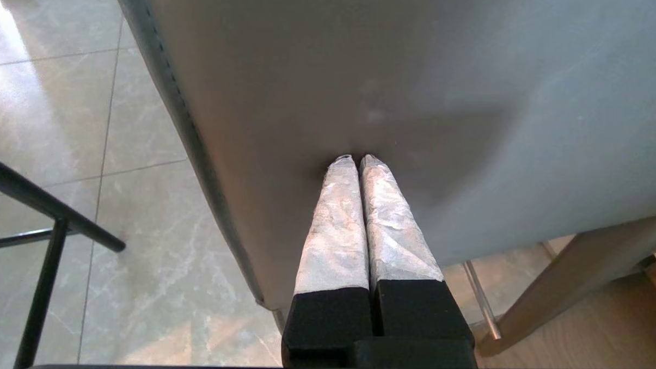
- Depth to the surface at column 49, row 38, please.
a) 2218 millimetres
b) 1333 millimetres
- b) 1333 millimetres
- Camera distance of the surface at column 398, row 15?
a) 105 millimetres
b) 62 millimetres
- a) 105 millimetres
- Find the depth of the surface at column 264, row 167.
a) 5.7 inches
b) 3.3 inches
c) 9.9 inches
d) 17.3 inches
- a) 5.7 inches
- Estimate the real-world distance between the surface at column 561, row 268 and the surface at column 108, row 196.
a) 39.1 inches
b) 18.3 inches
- a) 39.1 inches
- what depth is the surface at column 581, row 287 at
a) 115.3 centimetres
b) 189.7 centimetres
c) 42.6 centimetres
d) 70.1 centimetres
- c) 42.6 centimetres
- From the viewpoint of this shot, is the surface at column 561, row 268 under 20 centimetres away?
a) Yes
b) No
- b) No
